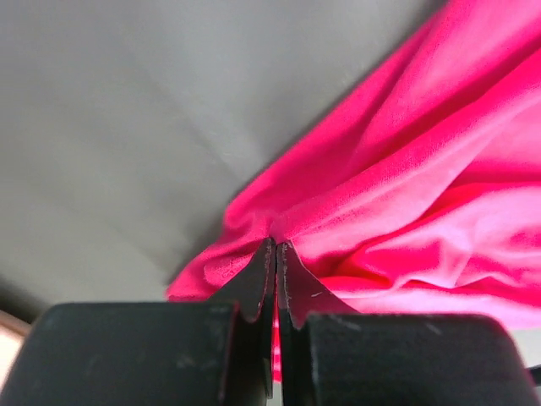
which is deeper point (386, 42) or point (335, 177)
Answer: Point (335, 177) is more distant.
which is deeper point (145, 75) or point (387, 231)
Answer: Point (387, 231) is more distant.
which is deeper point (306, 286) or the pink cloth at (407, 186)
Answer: The pink cloth at (407, 186) is more distant.
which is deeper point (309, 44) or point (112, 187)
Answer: Point (112, 187) is more distant.
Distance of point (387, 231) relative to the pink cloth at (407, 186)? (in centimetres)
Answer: Estimated: 2.7 cm.
